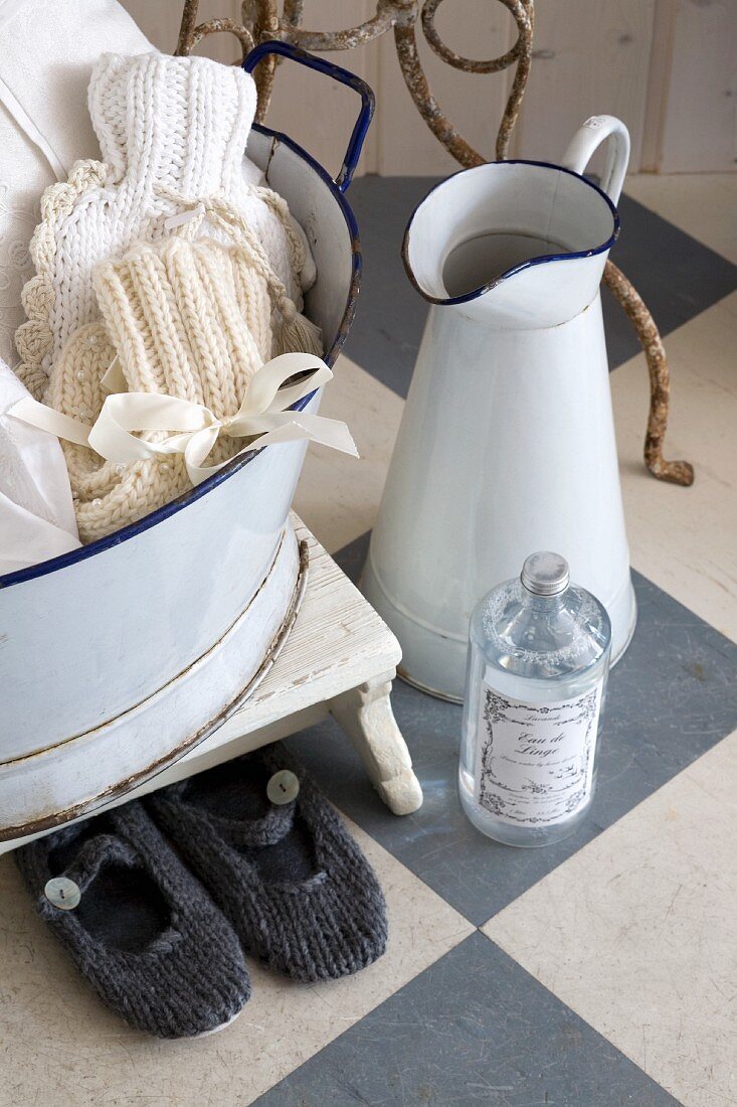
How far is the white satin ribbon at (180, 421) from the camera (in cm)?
144.8
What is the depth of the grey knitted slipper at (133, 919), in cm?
167.3
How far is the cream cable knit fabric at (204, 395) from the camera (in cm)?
148.5
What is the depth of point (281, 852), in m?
1.71
